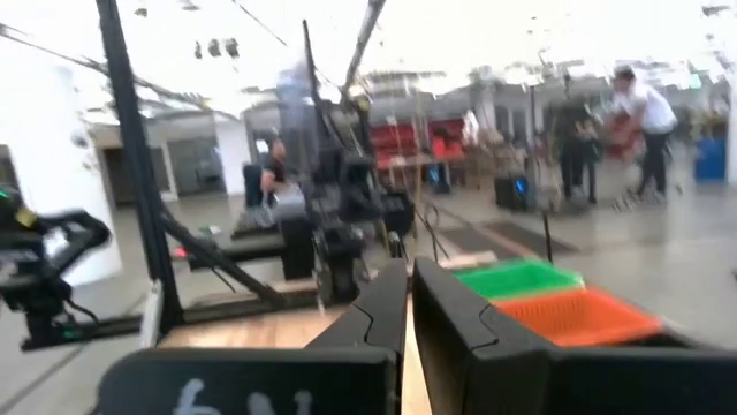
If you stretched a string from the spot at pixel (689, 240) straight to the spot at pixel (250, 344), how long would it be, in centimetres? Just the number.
392.5
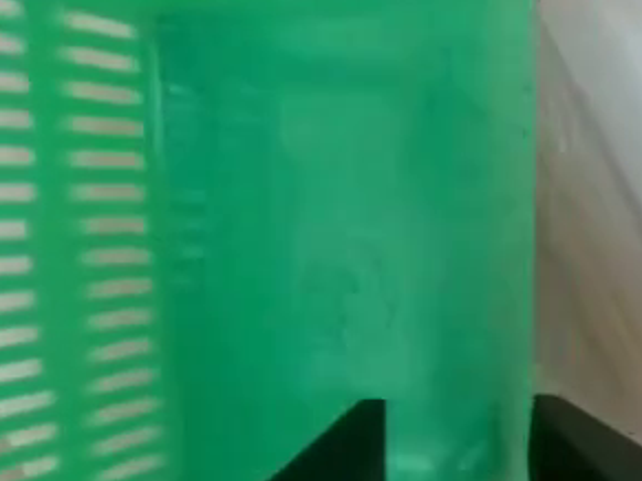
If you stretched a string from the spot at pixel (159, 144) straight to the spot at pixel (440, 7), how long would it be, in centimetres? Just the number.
6.7
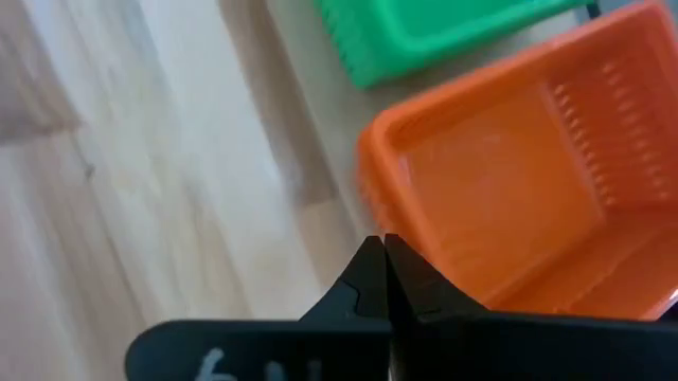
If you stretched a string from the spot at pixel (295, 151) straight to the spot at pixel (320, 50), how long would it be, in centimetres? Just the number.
7.0
